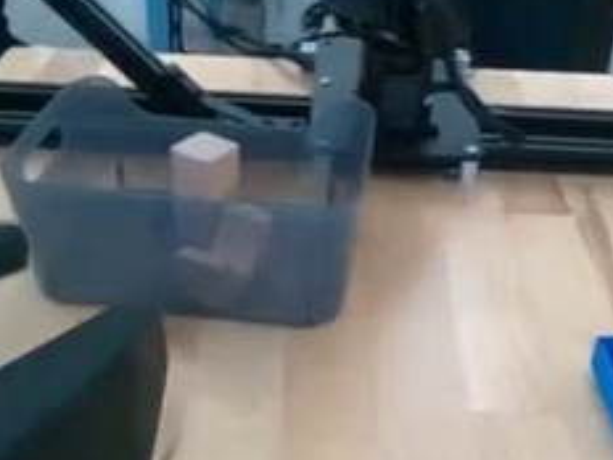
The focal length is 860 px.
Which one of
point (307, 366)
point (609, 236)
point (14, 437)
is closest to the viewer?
point (14, 437)

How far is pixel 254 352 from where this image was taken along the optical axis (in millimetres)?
452

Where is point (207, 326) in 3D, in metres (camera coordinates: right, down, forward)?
(-0.054, 0.052, 0.469)

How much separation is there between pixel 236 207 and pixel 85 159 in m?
0.155

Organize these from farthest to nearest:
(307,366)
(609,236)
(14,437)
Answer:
1. (609,236)
2. (307,366)
3. (14,437)

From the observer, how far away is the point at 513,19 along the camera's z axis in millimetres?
2364

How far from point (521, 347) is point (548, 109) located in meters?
0.275

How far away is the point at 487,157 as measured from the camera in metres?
0.615

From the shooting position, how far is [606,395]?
422mm

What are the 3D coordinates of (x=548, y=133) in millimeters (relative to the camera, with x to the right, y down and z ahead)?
(186, -75, 647)

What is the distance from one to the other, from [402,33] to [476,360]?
0.242 metres

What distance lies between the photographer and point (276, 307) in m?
0.463

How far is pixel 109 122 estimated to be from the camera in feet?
1.757

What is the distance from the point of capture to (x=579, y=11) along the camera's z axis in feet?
7.366

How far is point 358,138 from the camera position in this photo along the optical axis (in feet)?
1.683

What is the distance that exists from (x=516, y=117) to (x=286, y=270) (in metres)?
0.288

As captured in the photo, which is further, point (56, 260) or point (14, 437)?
point (56, 260)

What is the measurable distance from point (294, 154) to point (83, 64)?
0.293 metres

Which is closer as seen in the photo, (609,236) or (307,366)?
(307,366)

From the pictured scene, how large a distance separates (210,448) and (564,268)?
0.250 metres

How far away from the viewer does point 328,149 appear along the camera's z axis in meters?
0.538

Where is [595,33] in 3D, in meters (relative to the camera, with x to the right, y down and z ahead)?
(0.816, -0.556, 2.352)

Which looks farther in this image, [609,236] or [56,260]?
[609,236]
